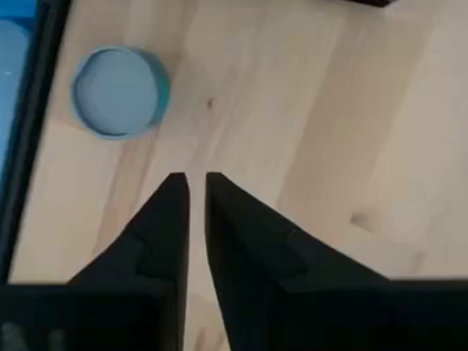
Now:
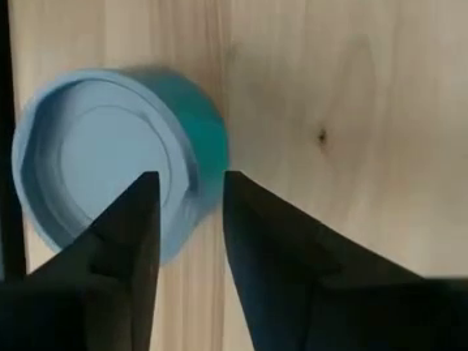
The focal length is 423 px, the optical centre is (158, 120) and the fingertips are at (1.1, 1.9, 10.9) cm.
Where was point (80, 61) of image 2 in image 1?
[108, 37]
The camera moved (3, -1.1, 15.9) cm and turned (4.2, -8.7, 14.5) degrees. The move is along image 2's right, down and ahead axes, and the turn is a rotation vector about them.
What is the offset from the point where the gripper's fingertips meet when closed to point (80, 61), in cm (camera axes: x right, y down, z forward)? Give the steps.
In image 1: (108, 37)
Lens distortion: small
Corrected for the turn = (108, 37) rotated by (-4.2, 8.7, -14.5) degrees = (157, 76)
Disparity in x = 157 - 80 = 77 px
Pixels from centre = 157 - 158 = -1 px
Depth = (focal length · move right - pixels from centre · move ahead) / disparity = (423 · 3 - (-1) · 15.9) / 77 = (1269 - (-15.9)) / 77 = 1284.9 / 77 = 16.7 cm
Right of the camera = (x - centre x) · depth / focal length = (80 - 158) · 16.7 / 423 = -3.1 cm
Down from the camera = (y - centre y) · depth / focal length = (61 - 120) · 16.7 / 423 = -2.3 cm
From the fingertips = (right, down, depth) - fingertips = (-3.1, -2.3, 16.7) - (1.1, 1.9, 10.9) = (-4.2, -4.2, 5.8) cm
Between the fingers? no
